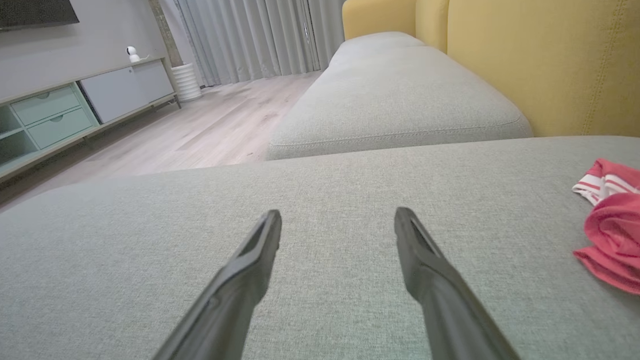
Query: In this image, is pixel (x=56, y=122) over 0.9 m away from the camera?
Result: Yes.
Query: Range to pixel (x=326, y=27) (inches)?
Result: 131.2 in.
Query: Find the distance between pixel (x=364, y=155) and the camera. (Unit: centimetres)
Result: 39.4 cm.
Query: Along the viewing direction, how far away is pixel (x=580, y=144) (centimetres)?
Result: 33.0 cm.
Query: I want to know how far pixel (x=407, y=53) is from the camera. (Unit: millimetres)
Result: 1152 mm.
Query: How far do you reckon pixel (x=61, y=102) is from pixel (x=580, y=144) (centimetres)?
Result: 255.0 cm.
